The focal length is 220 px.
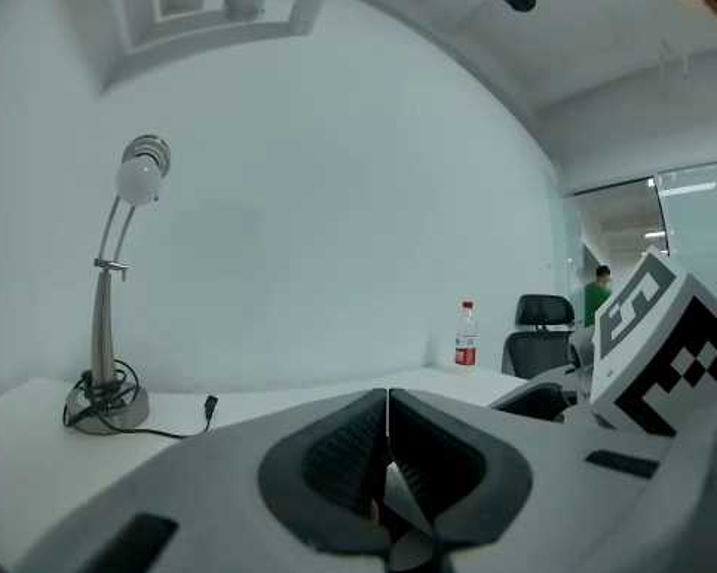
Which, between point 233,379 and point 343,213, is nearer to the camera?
point 233,379

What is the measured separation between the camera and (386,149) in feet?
2.156

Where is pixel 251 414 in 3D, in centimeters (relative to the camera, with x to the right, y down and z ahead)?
(-19.7, 23.1, 36.3)

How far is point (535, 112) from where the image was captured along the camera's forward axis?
178.1 cm

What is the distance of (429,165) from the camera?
0.741 metres

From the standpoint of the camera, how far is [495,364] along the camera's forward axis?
0.888 meters

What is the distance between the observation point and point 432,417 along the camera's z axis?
75 millimetres

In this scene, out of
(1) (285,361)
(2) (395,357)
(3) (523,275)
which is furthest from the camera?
(3) (523,275)

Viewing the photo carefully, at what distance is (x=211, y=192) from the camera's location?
449mm

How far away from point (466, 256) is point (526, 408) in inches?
29.85

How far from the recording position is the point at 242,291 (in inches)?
18.87

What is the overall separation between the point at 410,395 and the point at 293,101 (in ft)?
2.469

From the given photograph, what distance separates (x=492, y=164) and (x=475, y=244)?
1.714ft

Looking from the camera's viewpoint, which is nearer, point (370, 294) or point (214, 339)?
point (214, 339)

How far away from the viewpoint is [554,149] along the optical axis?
1.759 m

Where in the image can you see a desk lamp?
[103, 331]

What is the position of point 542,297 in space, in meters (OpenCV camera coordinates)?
(1.034, 0.070, 1.022)

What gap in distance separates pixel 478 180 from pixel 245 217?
95.9 cm
